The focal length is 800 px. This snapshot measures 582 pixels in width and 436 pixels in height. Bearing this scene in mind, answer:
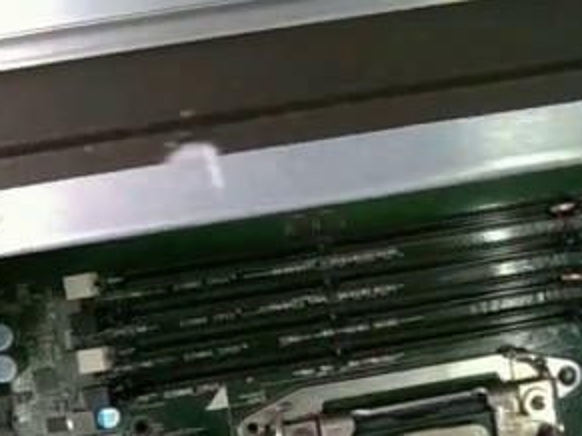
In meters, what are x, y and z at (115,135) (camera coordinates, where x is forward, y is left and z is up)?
(0.080, 0.018, 0.008)

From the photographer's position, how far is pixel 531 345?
0.788 ft

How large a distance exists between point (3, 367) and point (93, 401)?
0.095ft

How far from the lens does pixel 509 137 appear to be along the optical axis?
0.086 meters

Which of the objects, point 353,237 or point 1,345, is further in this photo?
point 353,237

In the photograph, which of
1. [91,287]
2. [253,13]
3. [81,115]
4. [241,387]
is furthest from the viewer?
[253,13]

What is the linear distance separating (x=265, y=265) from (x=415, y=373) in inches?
2.12

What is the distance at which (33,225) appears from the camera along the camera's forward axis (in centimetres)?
7.9

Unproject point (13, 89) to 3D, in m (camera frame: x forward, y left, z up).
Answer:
(0.078, 0.028, 0.013)

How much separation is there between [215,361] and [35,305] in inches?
2.15

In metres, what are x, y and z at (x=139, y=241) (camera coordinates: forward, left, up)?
(0.226, 0.044, -0.007)

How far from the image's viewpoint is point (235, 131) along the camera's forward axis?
0.269 ft

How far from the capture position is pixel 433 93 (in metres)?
0.085

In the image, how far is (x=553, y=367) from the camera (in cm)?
24.0

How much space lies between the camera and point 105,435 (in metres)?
0.222

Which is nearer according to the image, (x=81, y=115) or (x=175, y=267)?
(x=81, y=115)

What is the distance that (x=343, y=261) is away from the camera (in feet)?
0.764

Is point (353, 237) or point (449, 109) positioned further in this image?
point (353, 237)

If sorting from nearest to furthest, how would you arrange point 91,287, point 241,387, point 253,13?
point 91,287
point 241,387
point 253,13

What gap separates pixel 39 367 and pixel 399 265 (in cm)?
10.8

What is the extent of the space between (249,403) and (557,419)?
0.089m

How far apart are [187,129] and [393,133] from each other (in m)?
0.021

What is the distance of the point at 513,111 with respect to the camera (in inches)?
3.39
